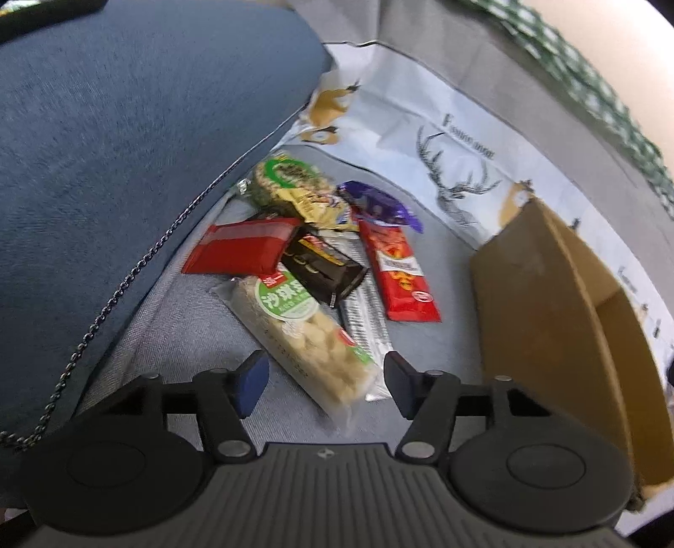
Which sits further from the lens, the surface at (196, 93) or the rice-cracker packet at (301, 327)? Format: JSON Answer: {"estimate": "rice-cracker packet at (301, 327)"}
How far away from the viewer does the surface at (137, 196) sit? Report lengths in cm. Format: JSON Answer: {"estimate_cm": 12.4}
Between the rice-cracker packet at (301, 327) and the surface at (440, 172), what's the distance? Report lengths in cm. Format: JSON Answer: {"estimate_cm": 44.9}
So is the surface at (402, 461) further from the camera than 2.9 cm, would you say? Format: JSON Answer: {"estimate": true}
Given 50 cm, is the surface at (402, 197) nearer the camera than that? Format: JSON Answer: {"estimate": true}
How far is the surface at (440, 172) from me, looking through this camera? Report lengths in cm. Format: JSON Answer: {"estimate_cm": 51.4}
